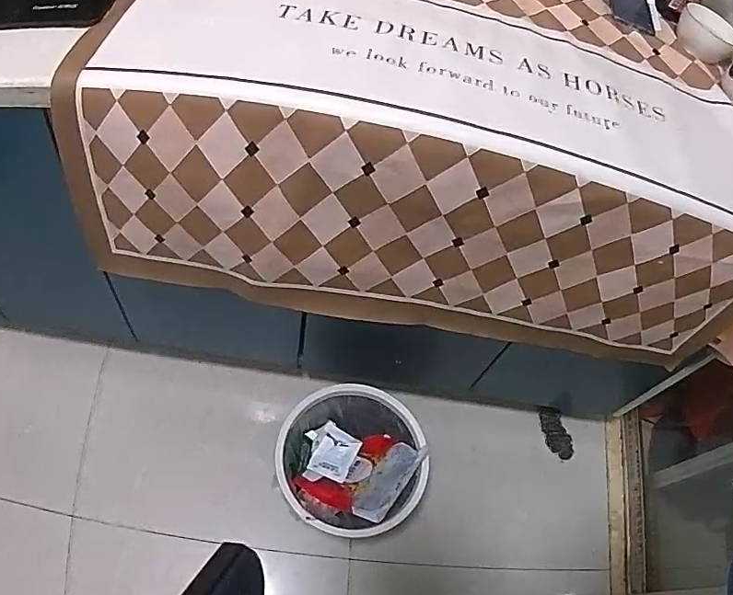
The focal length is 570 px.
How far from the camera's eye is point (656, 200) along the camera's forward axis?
0.555 metres

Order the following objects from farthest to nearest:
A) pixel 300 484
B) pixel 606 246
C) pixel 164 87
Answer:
1. pixel 300 484
2. pixel 606 246
3. pixel 164 87

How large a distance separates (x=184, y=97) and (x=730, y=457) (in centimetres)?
109.4

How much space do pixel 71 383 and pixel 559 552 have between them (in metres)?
1.171

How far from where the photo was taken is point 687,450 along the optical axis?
109.3cm

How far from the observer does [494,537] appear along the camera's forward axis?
3.678 ft

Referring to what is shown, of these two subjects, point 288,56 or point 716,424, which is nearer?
point 288,56

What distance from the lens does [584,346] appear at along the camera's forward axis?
0.802 m

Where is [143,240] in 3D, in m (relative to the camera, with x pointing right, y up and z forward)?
(-0.296, 0.081, 0.705)

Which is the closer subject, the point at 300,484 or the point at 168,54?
the point at 168,54

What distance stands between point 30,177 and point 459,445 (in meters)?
0.999

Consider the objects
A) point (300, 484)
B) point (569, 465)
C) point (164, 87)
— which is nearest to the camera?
point (164, 87)

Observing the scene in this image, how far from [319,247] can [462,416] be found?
0.706 metres

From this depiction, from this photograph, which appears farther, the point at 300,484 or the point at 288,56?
the point at 300,484

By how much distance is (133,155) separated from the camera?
580 mm

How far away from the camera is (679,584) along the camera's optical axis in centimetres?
95.1

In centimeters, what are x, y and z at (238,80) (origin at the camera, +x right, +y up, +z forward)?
(-13.6, 21.8, 53.2)

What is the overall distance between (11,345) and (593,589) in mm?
1485

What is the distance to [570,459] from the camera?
1230mm

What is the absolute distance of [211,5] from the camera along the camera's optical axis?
59.4cm

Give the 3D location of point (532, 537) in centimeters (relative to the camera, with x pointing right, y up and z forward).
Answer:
(35.6, -52.9, 112.9)

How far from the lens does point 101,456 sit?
3.569ft

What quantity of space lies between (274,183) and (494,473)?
869mm
